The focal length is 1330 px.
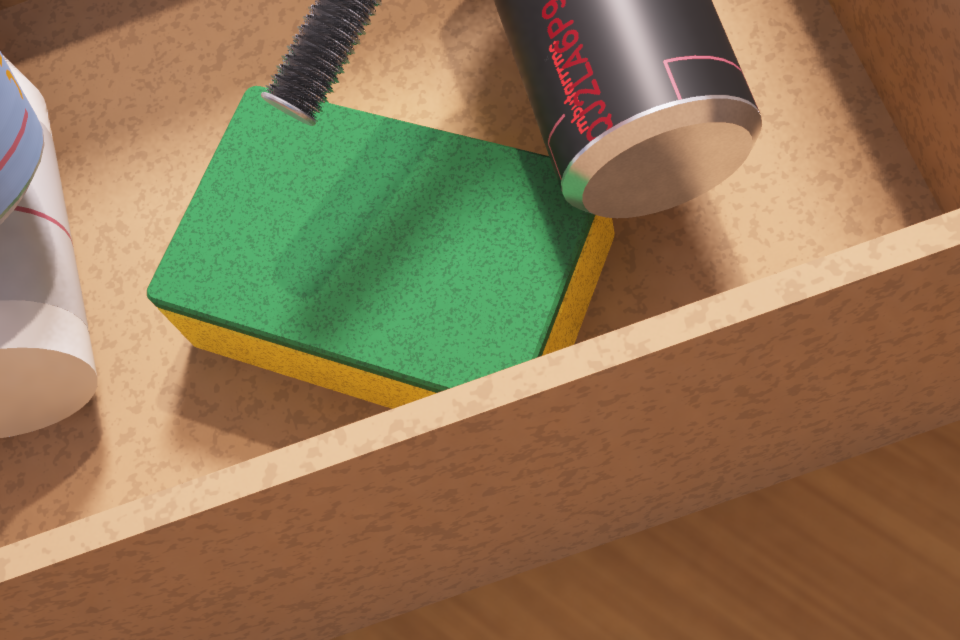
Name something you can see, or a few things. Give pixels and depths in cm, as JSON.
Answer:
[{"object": "sponge", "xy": [377, 254], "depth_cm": 36.3}]

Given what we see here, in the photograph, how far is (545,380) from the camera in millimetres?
253

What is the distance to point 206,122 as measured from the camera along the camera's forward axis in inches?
17.17

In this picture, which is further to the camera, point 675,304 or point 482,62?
point 482,62

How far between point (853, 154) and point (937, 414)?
0.09 metres

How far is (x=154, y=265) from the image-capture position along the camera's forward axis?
41.7cm

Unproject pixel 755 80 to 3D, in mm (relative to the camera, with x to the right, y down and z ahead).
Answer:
(85, -73, 407)

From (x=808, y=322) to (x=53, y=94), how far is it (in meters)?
0.29

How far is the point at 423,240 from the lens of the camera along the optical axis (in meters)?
0.36

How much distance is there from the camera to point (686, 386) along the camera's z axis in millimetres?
273

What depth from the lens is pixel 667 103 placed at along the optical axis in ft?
1.02

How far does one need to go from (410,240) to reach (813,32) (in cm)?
14.7

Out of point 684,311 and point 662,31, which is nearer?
point 684,311

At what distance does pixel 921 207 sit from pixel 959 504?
0.285 ft

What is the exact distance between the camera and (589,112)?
318 millimetres

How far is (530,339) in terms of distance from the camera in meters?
0.34

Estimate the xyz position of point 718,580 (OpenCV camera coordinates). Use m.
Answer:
(0.063, 0.069, 0.351)

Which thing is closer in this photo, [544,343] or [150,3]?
[544,343]
